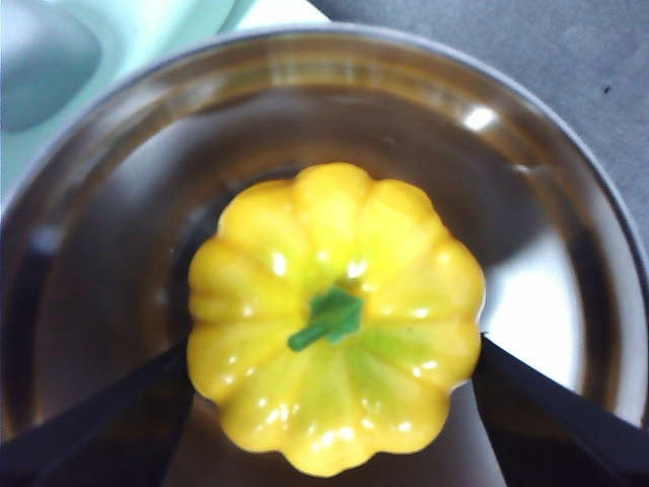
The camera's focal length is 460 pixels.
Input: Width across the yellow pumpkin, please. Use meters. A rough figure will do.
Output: 0.06 m
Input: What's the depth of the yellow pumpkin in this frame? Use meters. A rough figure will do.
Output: 0.09 m
